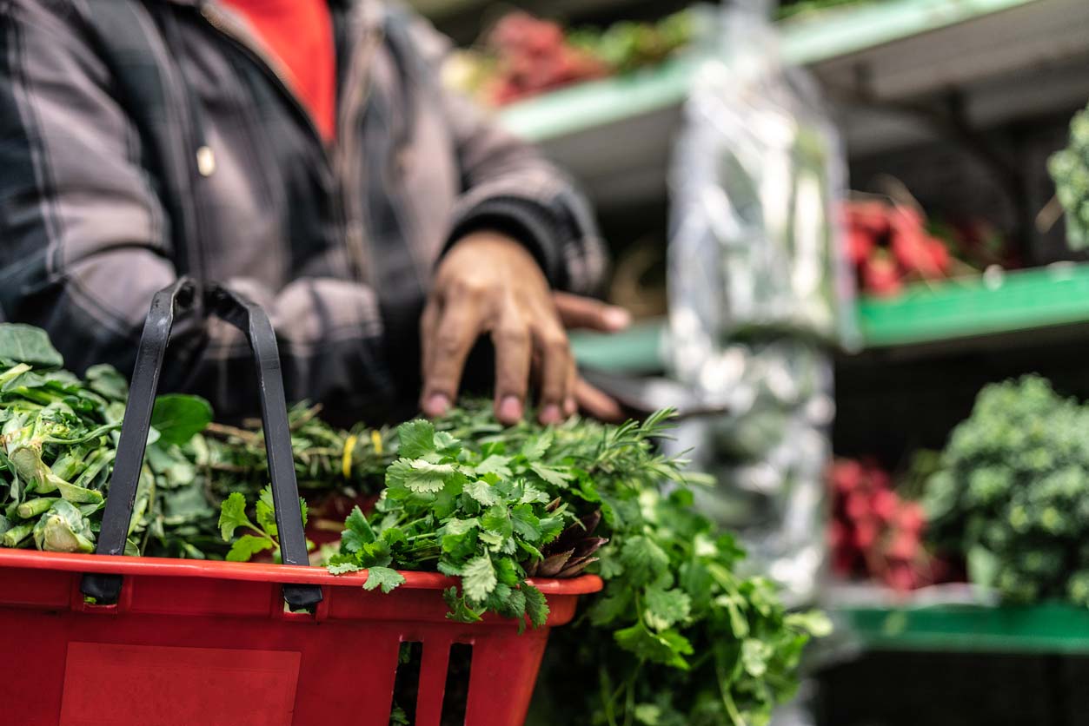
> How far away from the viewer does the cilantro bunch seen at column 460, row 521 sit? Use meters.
~0.935 m.
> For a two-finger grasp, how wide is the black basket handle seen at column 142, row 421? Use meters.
~0.107 m.
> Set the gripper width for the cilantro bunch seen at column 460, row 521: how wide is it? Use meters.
~0.143 m.
